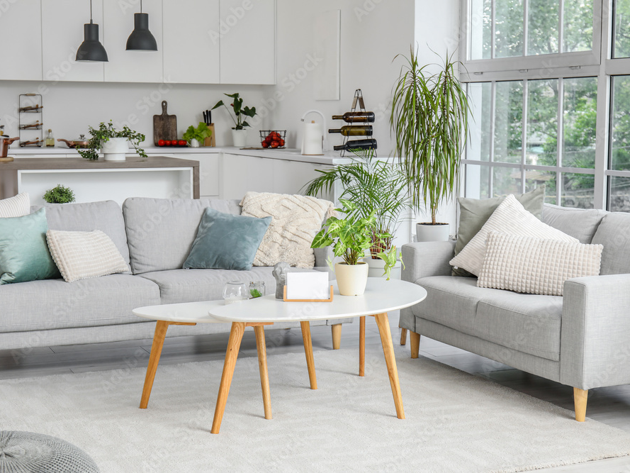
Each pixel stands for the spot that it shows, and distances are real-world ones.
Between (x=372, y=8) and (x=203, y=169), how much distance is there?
2526 millimetres

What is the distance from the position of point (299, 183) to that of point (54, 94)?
3010mm

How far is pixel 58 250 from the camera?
370 cm

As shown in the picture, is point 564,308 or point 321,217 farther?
point 321,217

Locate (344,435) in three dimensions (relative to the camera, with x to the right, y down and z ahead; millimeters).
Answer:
(105, 715, 2849)

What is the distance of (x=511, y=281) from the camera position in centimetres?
352

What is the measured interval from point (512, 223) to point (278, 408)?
4.79 ft

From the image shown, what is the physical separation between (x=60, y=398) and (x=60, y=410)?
15 centimetres

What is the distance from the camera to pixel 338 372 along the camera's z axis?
3.64 metres

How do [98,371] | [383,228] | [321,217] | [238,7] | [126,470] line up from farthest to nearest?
[238,7], [383,228], [321,217], [98,371], [126,470]

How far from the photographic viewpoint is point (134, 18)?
278 inches

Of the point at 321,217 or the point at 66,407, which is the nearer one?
the point at 66,407

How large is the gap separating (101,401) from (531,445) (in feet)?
5.53

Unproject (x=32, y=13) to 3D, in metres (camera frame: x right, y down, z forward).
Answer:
(-2.60, -2.05, 7.30)

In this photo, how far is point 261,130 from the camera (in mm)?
8052

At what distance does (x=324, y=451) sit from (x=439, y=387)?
0.88 meters

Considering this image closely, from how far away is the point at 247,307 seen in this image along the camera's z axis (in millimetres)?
2953

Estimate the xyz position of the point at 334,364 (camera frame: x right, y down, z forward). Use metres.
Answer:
(0.09, 0.61, 3.77)

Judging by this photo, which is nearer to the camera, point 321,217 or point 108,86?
point 321,217

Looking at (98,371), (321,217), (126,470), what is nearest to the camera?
(126,470)

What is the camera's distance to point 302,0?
24.9 feet

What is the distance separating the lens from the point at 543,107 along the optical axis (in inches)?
202

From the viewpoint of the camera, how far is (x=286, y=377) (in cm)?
356
